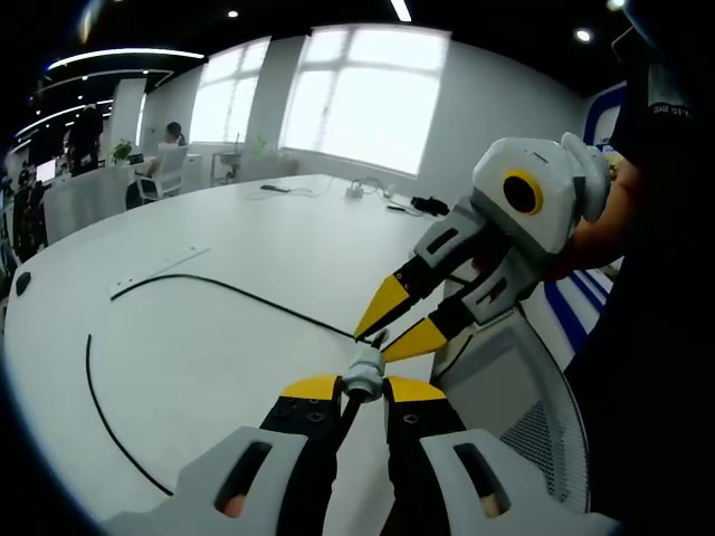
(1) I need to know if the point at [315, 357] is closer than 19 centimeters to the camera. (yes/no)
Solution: No.
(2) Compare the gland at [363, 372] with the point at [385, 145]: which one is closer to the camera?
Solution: The gland at [363, 372].
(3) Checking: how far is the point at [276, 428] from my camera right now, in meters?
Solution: ~0.063 meters.
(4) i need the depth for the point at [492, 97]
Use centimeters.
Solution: ~157.7 centimeters.
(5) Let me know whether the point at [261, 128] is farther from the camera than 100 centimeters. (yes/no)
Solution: Yes.
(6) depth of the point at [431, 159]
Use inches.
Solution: ~81.7 inches.
